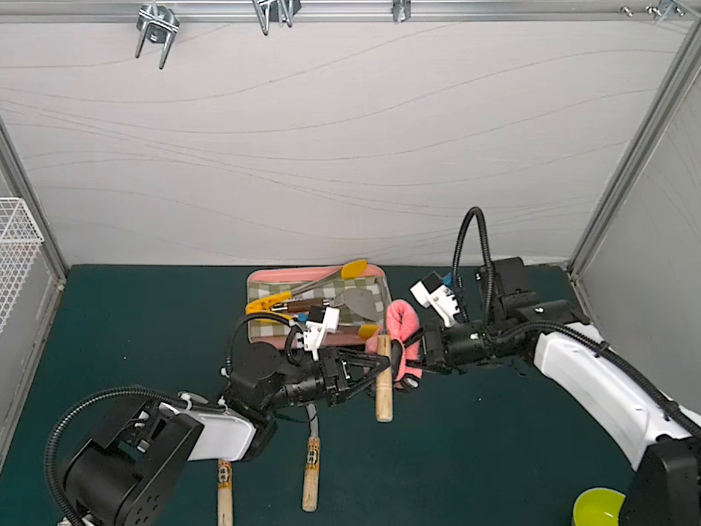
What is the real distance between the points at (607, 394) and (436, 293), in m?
0.30
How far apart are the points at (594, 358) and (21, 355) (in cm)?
105.2
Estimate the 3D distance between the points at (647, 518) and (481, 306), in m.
0.32
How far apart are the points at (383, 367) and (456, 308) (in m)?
0.14
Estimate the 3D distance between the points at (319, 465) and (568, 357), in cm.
46.9
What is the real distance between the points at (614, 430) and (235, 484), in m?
0.58
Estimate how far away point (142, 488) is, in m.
0.50
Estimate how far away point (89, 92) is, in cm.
94.7
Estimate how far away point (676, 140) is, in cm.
97.6
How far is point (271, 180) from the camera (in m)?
1.11
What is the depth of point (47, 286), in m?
1.23
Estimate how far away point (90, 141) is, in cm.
101.4
